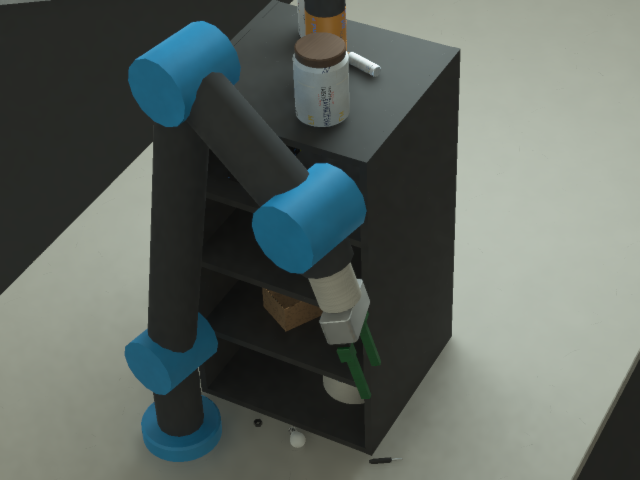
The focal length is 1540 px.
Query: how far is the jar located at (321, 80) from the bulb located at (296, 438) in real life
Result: 0.68 m
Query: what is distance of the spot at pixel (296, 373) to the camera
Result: 2.67 m
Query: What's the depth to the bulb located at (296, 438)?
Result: 2.53 m
